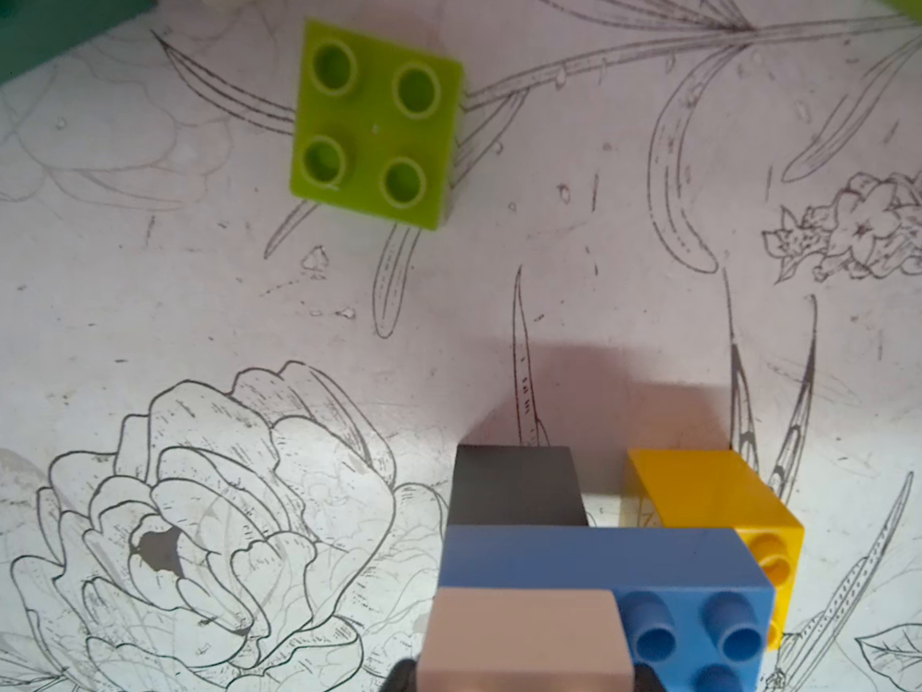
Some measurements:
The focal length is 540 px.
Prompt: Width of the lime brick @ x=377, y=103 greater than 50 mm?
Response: nope

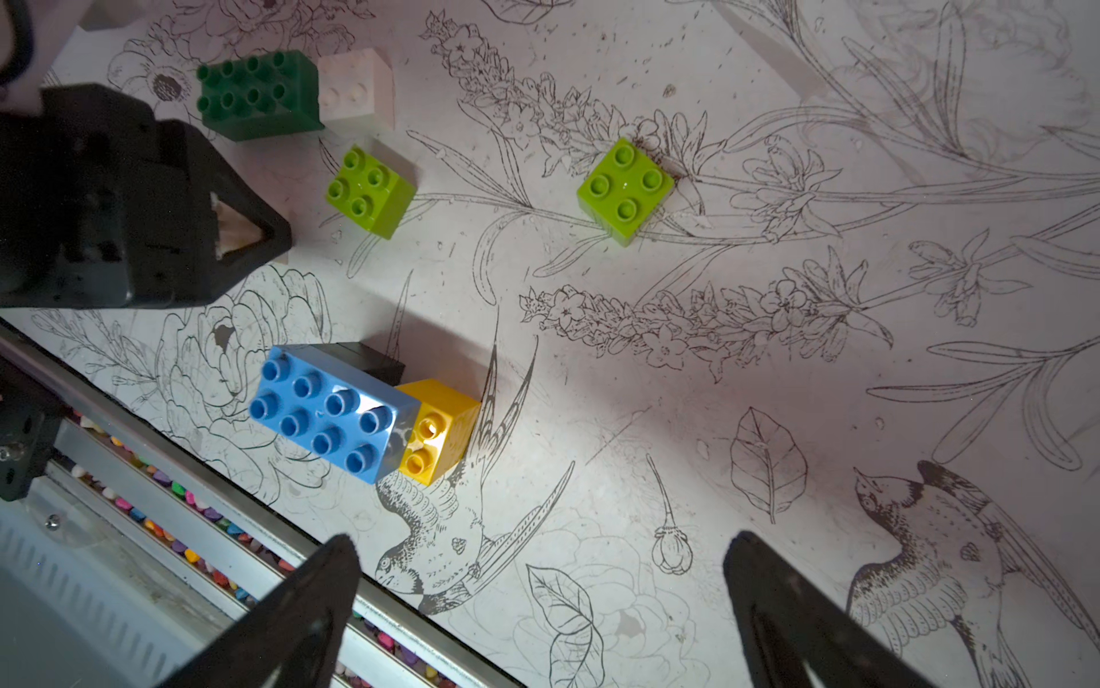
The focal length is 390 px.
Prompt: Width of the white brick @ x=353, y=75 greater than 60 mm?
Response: nope

